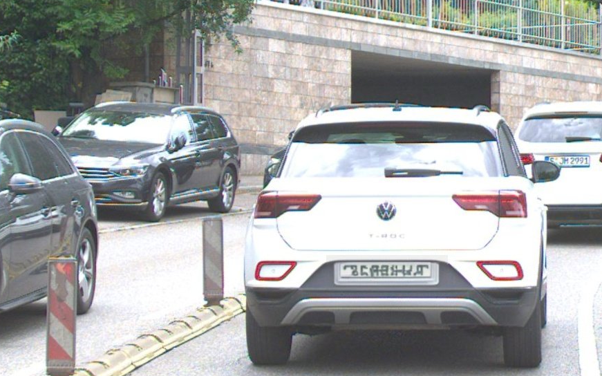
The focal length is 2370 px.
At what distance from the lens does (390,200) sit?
43.3ft

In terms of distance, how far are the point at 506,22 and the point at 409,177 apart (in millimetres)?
46755

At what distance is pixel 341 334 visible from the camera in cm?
1322

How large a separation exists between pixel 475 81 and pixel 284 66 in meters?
14.5

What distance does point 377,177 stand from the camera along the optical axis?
13.4 meters

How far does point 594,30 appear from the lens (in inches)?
2304

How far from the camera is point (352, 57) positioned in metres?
47.0

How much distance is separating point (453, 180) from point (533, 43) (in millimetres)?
40547

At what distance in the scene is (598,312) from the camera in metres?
18.2

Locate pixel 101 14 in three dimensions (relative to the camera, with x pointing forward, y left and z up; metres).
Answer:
(38.39, 3.21, 2.79)

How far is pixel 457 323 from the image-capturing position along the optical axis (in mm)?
13089

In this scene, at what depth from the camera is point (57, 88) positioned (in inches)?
1606

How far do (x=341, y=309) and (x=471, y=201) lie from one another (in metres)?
0.94

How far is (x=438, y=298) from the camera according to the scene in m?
13.1

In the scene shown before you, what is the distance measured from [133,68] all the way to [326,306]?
27774mm

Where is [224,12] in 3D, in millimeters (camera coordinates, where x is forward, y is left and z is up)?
(40514, 1302, 2975)

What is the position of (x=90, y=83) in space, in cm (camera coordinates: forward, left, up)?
(4066, 360, 179)

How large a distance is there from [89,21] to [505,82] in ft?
65.9
